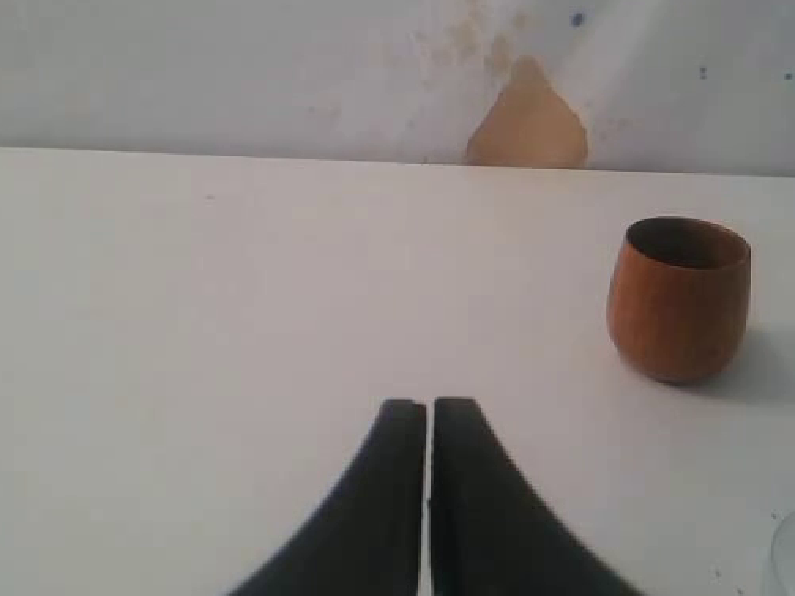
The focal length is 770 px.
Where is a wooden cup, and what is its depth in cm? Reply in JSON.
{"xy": [679, 294], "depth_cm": 40.8}
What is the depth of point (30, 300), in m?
0.517
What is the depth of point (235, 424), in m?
0.409
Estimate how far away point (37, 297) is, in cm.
52.2
